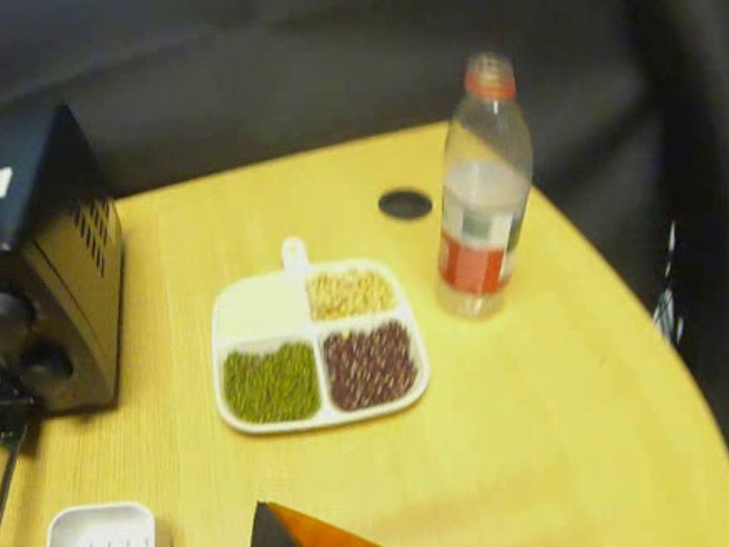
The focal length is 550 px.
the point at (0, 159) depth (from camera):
32.5cm.
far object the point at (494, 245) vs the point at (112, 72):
The point at (112, 72).
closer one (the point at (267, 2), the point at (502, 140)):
The point at (502, 140).
